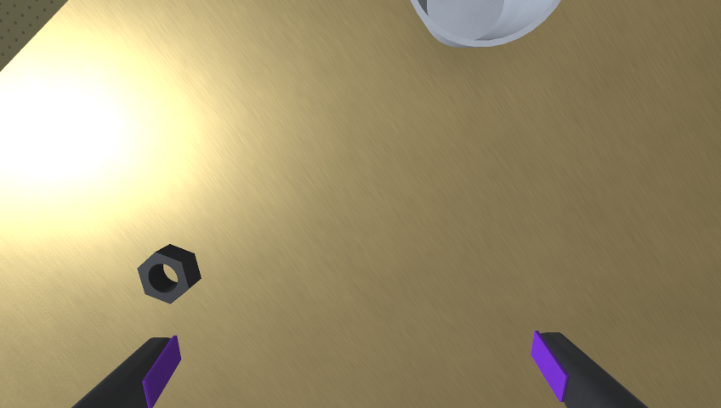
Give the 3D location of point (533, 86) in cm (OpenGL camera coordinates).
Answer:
(11.8, 8.0, -27.3)

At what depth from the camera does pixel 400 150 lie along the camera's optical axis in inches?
11.54

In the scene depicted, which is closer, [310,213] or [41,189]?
[310,213]

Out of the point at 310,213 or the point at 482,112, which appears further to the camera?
the point at 310,213

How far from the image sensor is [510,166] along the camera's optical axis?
0.940 ft

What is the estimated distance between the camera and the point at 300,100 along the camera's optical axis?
0.29 meters

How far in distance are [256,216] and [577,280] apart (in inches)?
9.85

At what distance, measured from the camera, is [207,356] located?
13.83 inches

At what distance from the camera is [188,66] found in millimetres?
297

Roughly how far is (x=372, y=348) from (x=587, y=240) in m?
0.18

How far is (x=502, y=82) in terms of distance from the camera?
0.902 ft

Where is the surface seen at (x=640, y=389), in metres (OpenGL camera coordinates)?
(0.218, -0.145, -0.312)

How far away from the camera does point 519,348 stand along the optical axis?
31.6cm

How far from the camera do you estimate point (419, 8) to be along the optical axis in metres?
0.20

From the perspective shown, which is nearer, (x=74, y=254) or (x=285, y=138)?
(x=285, y=138)

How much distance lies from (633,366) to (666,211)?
0.12 metres

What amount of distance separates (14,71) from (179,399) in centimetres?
30.6
